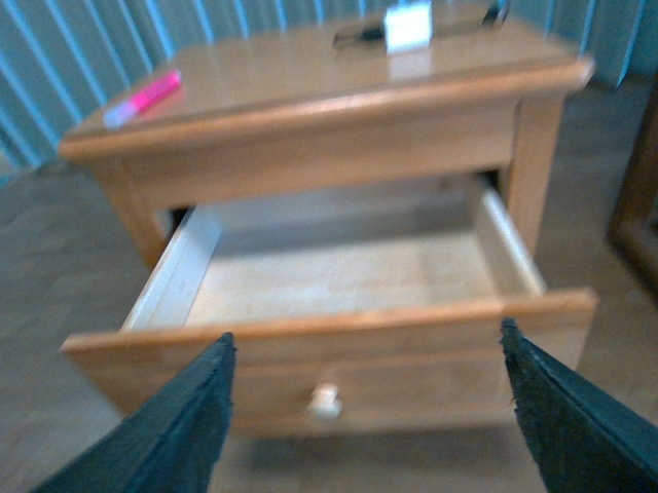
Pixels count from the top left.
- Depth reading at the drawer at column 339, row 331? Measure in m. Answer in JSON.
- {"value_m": 0.269}
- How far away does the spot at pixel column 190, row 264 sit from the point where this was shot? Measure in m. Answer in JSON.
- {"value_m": 0.470}
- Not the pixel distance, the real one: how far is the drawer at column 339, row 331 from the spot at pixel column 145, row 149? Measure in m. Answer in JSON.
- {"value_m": 0.253}
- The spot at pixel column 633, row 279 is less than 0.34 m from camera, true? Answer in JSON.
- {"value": false}
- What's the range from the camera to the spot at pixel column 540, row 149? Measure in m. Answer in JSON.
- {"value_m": 0.373}
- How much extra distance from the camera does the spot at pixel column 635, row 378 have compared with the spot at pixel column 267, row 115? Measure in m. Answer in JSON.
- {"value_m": 0.260}
